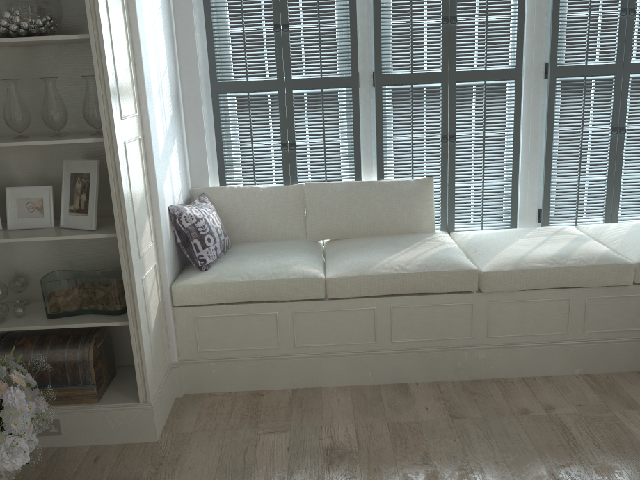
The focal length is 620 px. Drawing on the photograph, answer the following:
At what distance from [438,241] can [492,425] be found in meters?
1.07

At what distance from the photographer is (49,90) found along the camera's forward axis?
2637 millimetres

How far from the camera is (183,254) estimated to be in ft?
11.3

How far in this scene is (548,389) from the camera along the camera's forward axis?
314 centimetres

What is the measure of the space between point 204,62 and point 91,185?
1.23 meters

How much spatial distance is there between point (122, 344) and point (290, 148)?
1457 millimetres

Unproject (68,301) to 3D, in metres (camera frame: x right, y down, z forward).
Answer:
(-1.15, 0.28, 2.83)

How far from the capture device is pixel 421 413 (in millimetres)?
2985

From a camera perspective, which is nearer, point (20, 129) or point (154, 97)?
point (20, 129)

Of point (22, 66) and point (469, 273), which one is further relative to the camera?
point (469, 273)

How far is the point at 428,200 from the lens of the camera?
12.1 ft

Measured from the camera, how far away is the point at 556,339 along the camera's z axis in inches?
127

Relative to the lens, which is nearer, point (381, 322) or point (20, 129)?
point (20, 129)

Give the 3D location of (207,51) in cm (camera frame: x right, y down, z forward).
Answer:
(-64, -108, 353)

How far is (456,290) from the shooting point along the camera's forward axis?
3.14 m

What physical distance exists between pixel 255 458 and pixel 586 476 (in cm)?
137

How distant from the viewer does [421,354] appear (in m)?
3.23

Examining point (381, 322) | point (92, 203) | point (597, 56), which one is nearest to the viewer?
point (92, 203)

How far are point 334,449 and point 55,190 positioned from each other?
1.77 meters

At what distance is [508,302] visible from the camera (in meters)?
3.16

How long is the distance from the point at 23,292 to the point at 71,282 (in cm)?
43

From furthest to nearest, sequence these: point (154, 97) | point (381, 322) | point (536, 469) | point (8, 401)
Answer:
point (381, 322)
point (154, 97)
point (536, 469)
point (8, 401)

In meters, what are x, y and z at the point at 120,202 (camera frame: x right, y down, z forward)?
(-0.83, -0.16, 2.57)
